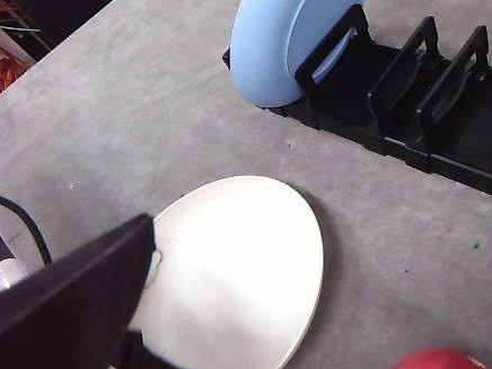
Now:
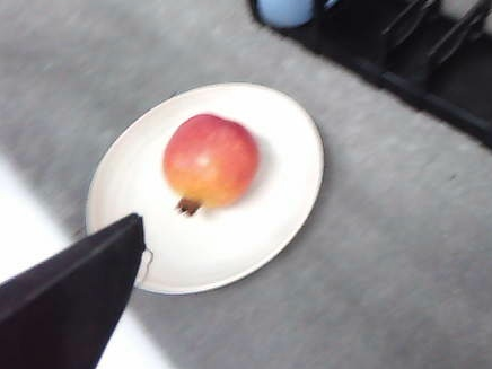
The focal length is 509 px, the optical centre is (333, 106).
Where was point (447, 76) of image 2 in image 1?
[456, 127]
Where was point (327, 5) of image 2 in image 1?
[317, 76]
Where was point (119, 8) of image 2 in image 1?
[133, 117]
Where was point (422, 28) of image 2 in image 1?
[423, 80]
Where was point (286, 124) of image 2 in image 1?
[288, 212]
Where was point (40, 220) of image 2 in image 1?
hidden
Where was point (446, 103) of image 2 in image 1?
[454, 160]
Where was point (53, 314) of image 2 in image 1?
on the gripper
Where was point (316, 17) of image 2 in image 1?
[305, 93]
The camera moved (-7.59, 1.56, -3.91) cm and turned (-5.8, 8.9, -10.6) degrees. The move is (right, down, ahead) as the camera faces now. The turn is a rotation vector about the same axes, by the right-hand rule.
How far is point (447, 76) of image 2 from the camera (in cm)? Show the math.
Same point in image 1: (456, 127)
Lens distortion: small
Corrected for the turn = (456, 127) rotated by (5.8, -8.9, 10.6) degrees = (374, 90)
Disparity in x = 374 - 447 = -73 px
Pixels from centre = 374 - 333 = 41 px
Depth = (focal length * move right - pixels from centre * move ahead) / disparity = (509 * (-7.59) - 41 * (-3.91)) / (-73) = (-3863.31 - (-160.31)) / (-73) = -3703 / (-73) = 50.7 cm
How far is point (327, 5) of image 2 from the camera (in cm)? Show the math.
Same point in image 1: (317, 76)
Lens distortion: small
Corrected for the turn = (317, 76) rotated by (5.8, -8.9, 10.6) degrees = (247, 13)
Disparity in x = 247 - 327 = -80 px
Pixels from centre = 247 - 333 = -86 px
Depth = (focal length * move right - pixels from centre * move ahead) / disparity = (509 * (-7.59) - (-86) * (-3.91)) / (-80) = (-3863.31 - 336.26) / (-80) = -4199.57 / (-80) = 52.5 cm
